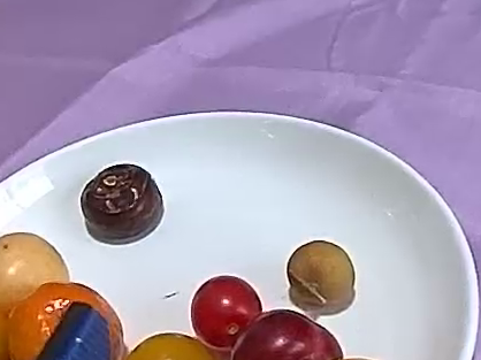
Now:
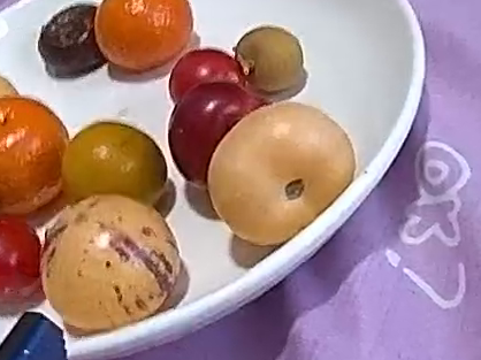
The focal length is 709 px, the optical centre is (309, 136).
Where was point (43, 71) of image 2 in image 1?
[84, 231]
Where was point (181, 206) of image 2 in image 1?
out of view
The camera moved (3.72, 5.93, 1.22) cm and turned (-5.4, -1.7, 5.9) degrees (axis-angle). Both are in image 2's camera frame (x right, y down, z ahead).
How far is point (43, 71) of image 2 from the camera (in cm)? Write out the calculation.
Same point in image 1: (84, 231)
Lens distortion: too large to triangulate
Depth ~ 35.4 cm
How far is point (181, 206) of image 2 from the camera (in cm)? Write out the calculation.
Same point in image 1: out of view, so can't triangulate
Depth ~ 25.9 cm
